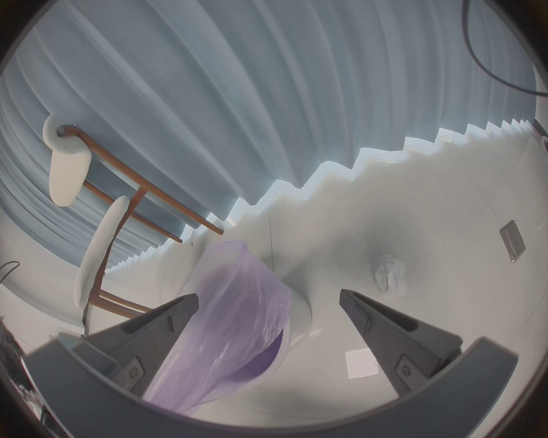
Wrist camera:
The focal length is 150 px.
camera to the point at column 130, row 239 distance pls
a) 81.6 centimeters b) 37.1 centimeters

a

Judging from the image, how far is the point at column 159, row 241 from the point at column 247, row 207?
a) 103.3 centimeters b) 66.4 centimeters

b

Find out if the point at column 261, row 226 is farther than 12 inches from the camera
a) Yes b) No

a

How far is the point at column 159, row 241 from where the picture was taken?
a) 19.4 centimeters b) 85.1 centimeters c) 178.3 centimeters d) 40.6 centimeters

b

